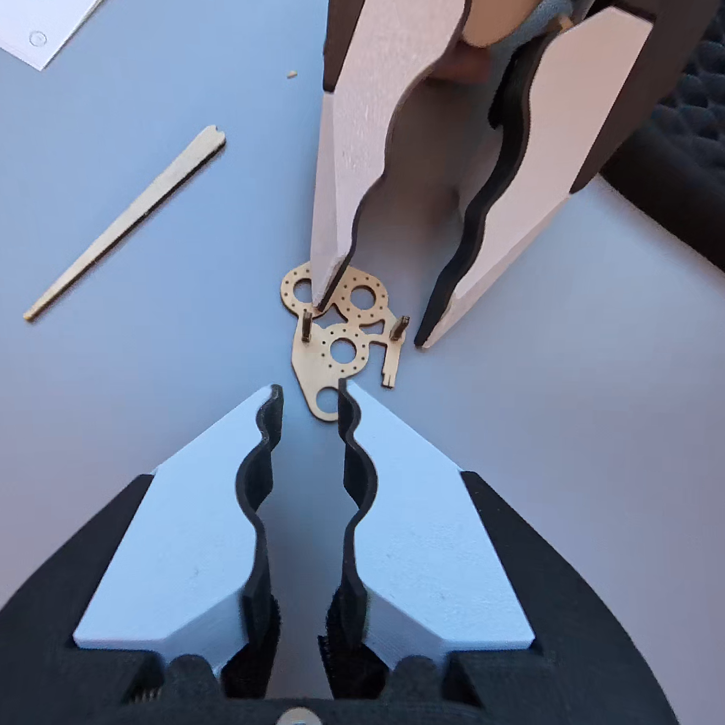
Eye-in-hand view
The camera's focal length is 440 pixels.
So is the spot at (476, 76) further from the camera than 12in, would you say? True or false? false
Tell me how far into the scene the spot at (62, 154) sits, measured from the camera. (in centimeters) Looks like 17.3cm.
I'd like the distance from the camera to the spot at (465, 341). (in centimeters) Somewhere near 18.7cm.
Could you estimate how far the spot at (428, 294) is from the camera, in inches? That's 7.4in.
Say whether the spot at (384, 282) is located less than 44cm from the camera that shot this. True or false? true
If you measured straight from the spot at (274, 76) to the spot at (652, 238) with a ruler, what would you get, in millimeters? My estimate is 177mm.
